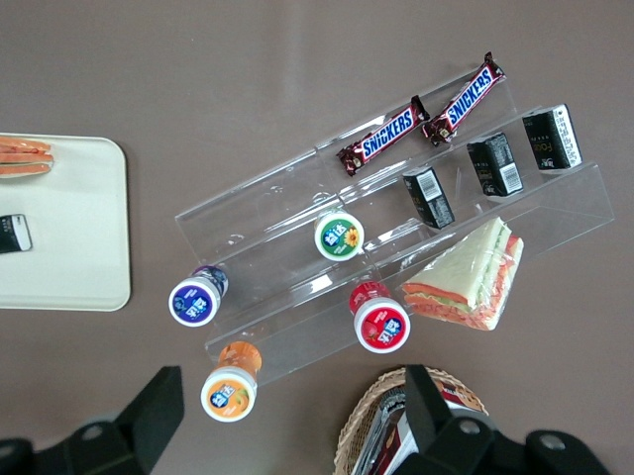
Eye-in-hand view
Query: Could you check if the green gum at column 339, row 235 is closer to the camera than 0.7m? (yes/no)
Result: yes
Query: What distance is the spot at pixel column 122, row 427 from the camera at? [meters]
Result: The spot at pixel column 122, row 427 is at a depth of 0.104m.
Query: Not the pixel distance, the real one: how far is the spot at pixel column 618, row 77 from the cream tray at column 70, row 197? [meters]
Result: Measured point to point, the spot at pixel column 618, row 77 and the cream tray at column 70, row 197 are 0.853m apart.
